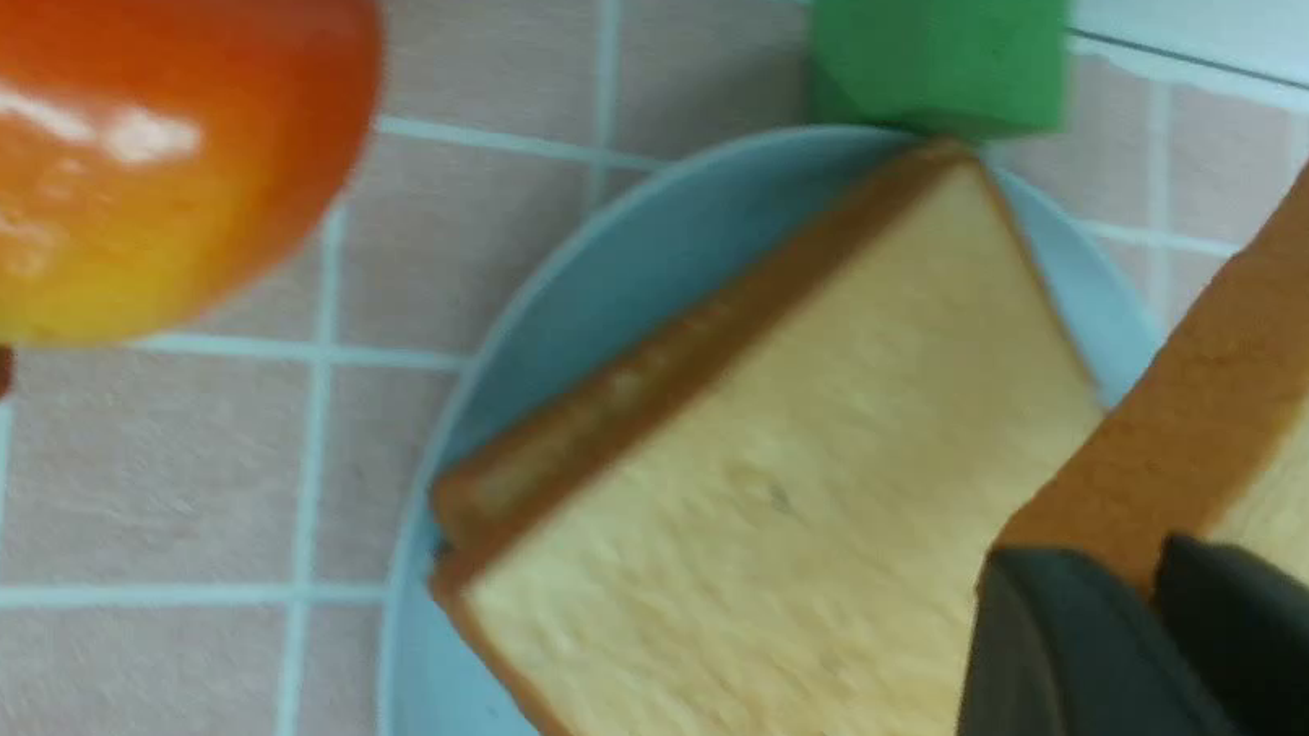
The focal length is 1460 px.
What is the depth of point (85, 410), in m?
0.234
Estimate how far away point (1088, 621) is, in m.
0.101
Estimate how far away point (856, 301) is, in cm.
23.7
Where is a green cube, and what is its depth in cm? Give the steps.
Pixel: (944, 25)
Edges: (808, 16), (1068, 40)
Apparent span = √((1068 - 808)² + (40 - 16)²) = 261 px
Physical span ≈ 5.0 cm
Depth = focal length · physical span / apparent span = 1460 · 5.0 / 261 = 28.0 cm
